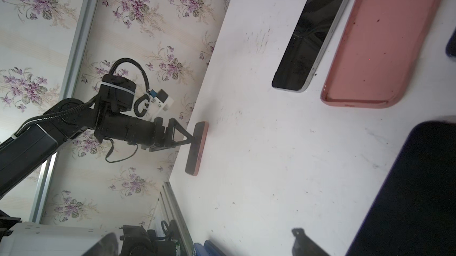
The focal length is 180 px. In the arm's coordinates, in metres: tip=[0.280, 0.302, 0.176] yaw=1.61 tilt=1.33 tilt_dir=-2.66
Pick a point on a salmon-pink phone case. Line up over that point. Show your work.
Salmon-pink phone case: pixel (392, 15)
Going straight down, the gripper lands at: (357, 253)
Gap right in the picture ≈ 0.119 m
Gap up in the picture ≈ 0.195 m
Picture right, in the arm's axes = (cos(yaw), sin(yaw)) = (cos(1.61), sin(1.61)) = (-0.039, 0.999)
Picture up, in the arm's axes = (-sin(yaw), cos(yaw)) = (-0.999, -0.039)
Move = gap right * picture right + gap up * picture up = 0.119 * (-0.039, 0.999) + 0.195 * (-0.999, -0.039) = (-0.199, 0.111) m
Target = tip + move = (0.280, 0.302) + (-0.199, 0.111) = (0.081, 0.413) m
Distance to move = sqrt((-0.199)^2 + 0.111^2) = 0.228 m
Lined up before the move (within 0.02 m)? 0.228 >= 0.02, so no
